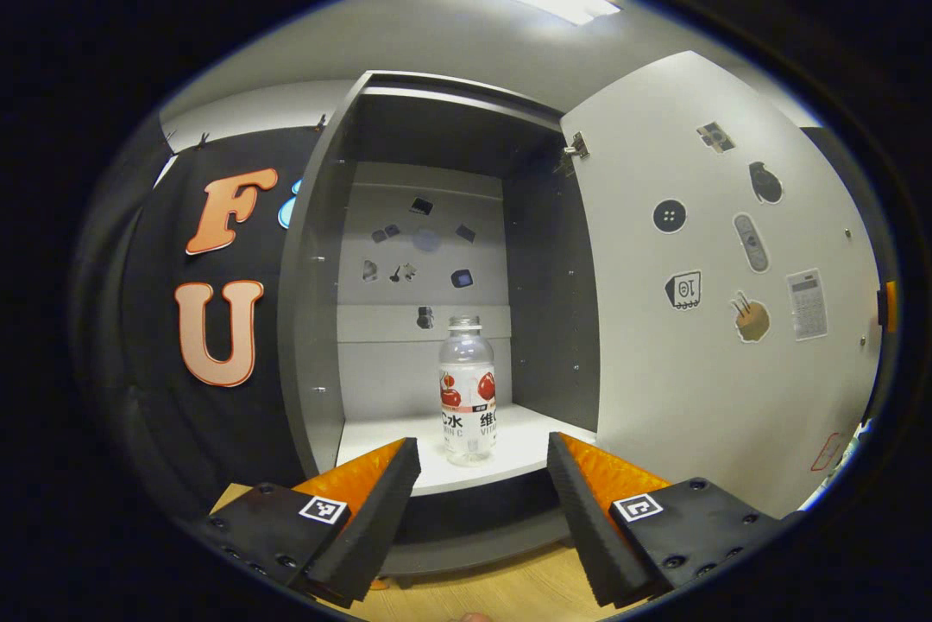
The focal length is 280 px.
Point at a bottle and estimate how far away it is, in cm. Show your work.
Position in the image: (469, 396)
Opposite edges: (440, 392), (495, 389)
Size in pixels = √((495 - 440)² + (392 - 389)²) = 55 px
Real size ≈ 5.9 cm
Distance from the camera = focal length · real size / size in pixels = 280 · 5.9 / 55 = 30.0 cm
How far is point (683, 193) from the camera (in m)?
0.206
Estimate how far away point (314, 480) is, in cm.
8.2
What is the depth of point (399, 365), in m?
0.498
